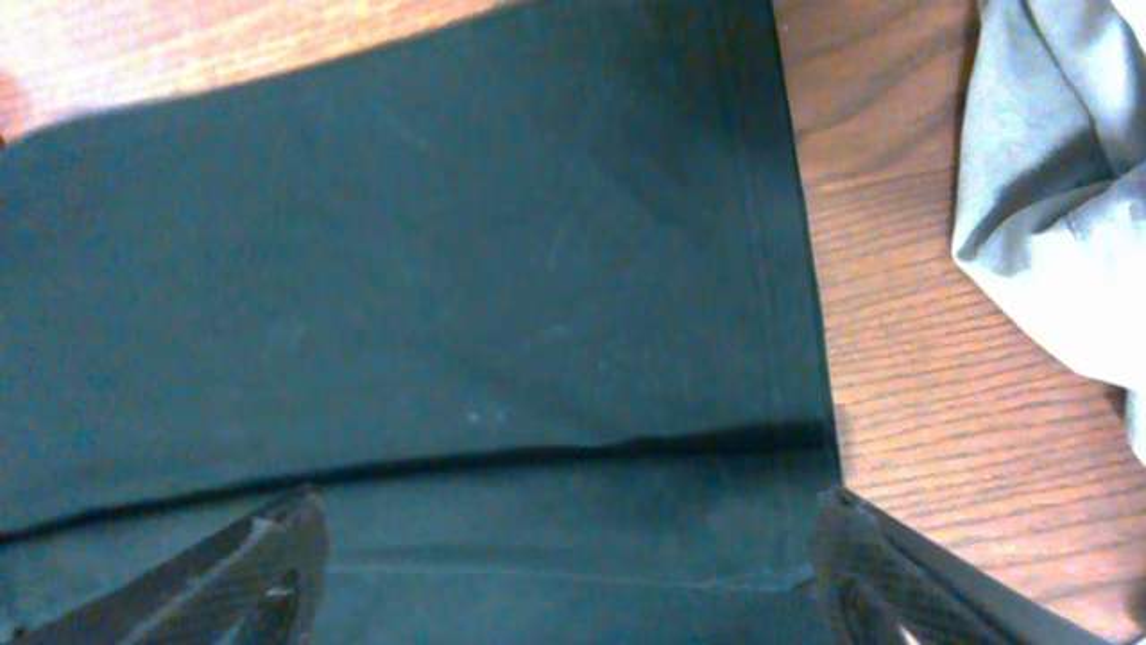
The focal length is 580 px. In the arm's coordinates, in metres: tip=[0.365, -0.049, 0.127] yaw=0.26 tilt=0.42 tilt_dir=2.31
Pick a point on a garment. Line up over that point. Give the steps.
Garment: pixel (1048, 244)
Going straight down, the gripper lands at: (640, 389)
Offset right in the picture ≈ 0.122 m
Offset up in the picture ≈ 0.053 m
Picture right, in the arm's axes = (cos(yaw), sin(yaw)) = (cos(0.26), sin(0.26)) = (0.966, 0.257)
Picture up, in the arm's axes = (-sin(yaw), cos(yaw)) = (-0.257, 0.966)
Move = offset right × picture right + offset up × picture up = 0.122 × (0.966, 0.257) + 0.053 × (-0.257, 0.966) = (0.104, 0.083) m
Goal = tip + move = (0.365, -0.049) + (0.104, 0.083) = (0.469, 0.034) m
Distance to move = √(0.104² + 0.083²) = 0.133 m
Lined up to begin with (within 0.02 m)? 0.133 ≥ 0.02, so no
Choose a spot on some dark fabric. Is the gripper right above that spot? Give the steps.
Dark fabric: pixel (400, 271)
Going straight down, the gripper lands at: (640, 389)
Offset right in the picture ≈ -0.103 m
Offset up in the picture ≈ 0.046 m
Picture right, in the arm's axes = (cos(yaw), sin(yaw)) = (cos(0.26), sin(0.26)) = (0.966, 0.257)
Picture up, in the arm's axes = (-sin(yaw), cos(yaw)) = (-0.257, 0.966)
Move = offset right × picture right + offset up × picture up = -0.103 × (0.966, 0.257) + 0.046 × (-0.257, 0.966) = (-0.111, 0.018) m
Goal = tip + move = (0.365, -0.049) + (-0.111, 0.018) = (0.254, -0.031) m
Distance to move = √((-0.111)² + 0.018²) = 0.112 m
Lined up (within 0.02 m)? 0.112 ≥ 0.02, so no
